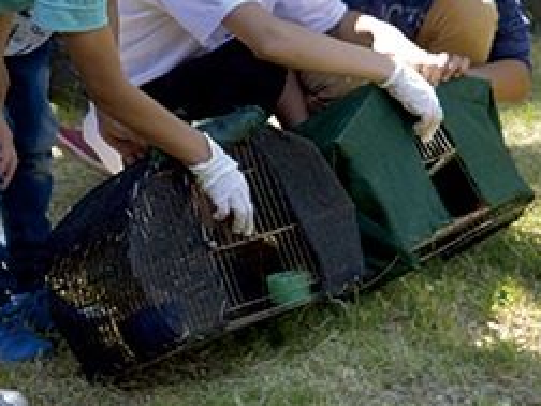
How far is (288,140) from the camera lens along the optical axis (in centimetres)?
418

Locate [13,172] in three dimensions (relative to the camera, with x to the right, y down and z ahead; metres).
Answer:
(-0.48, -0.06, 4.16)

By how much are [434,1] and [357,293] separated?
2.60 feet

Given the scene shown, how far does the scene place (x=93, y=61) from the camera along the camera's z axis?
3.65 metres

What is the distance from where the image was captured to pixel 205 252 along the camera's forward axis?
405cm

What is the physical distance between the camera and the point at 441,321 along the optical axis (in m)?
4.28

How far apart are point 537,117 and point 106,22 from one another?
8.30 feet

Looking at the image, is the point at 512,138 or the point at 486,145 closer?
the point at 486,145

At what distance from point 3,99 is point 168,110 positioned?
1.15 ft

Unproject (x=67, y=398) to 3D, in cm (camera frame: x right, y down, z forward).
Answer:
(-36, 35, 402)

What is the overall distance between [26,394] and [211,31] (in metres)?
0.83

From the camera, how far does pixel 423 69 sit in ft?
14.7

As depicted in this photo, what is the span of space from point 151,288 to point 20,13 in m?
0.59

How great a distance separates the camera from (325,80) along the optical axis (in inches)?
185

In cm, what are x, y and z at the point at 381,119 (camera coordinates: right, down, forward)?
(22, -17, 437)

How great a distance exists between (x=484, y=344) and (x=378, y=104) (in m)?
0.54

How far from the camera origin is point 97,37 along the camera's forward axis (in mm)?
3601

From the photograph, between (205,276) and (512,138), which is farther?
(512,138)

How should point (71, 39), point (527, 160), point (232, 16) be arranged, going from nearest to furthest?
point (71, 39)
point (232, 16)
point (527, 160)

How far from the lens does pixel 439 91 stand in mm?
4522

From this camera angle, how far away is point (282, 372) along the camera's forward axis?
13.3ft

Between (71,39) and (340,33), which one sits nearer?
(71,39)

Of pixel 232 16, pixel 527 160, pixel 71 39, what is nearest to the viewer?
pixel 71 39
